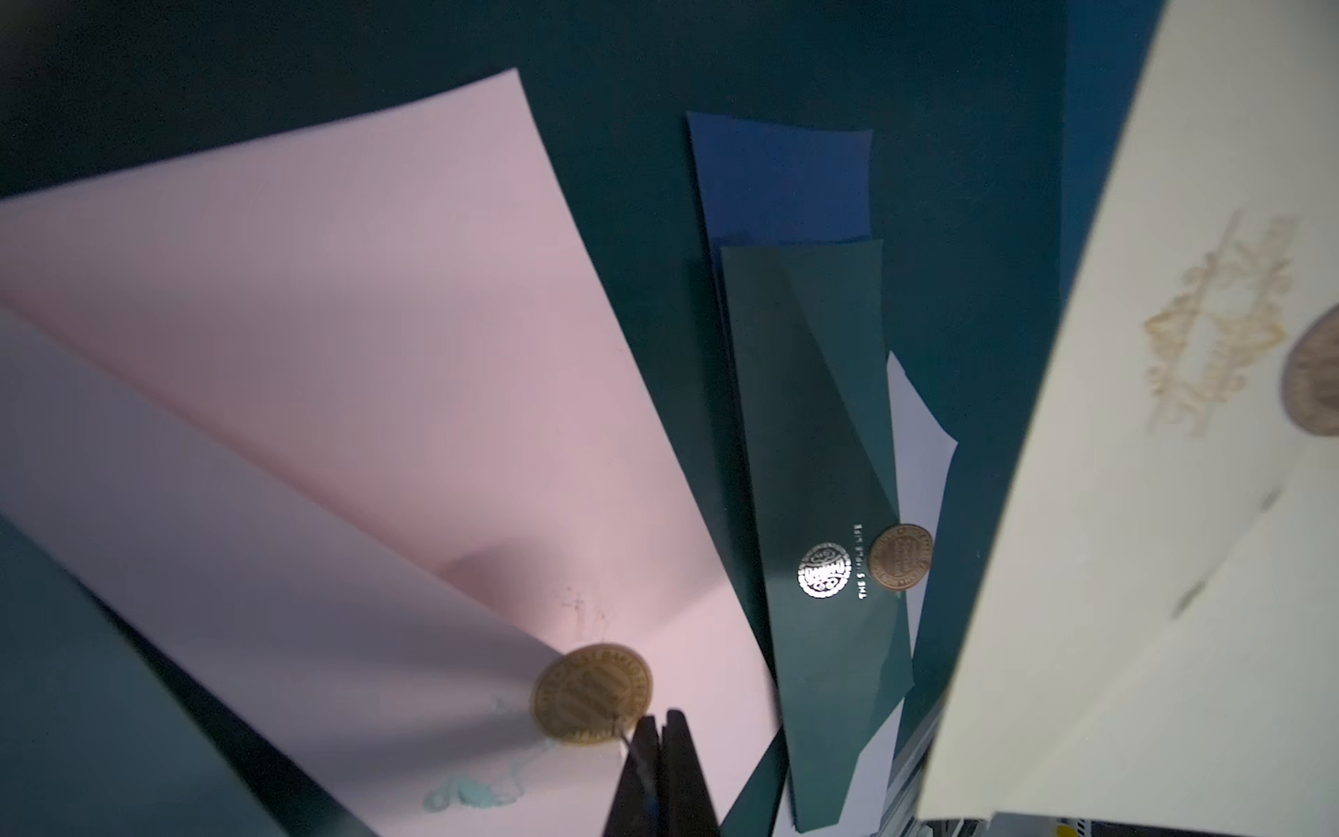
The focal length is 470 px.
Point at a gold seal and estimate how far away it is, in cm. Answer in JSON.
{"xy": [569, 692], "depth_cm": 10.9}
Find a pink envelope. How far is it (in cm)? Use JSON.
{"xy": [337, 286], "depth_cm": 8.9}
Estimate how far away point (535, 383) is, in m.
0.12
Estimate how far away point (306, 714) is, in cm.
9.1
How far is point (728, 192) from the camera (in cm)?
15.2
